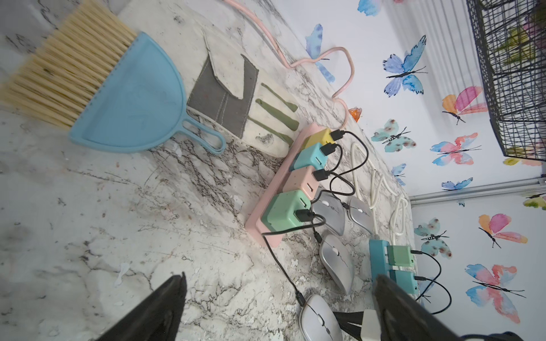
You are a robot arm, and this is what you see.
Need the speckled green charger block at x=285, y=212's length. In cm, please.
5.8

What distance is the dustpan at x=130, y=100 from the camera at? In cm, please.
17.4

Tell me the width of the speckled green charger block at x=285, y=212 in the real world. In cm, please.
4.1

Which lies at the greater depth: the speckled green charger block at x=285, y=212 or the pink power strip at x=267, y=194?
pink power strip

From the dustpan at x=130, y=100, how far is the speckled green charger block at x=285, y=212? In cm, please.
17.6

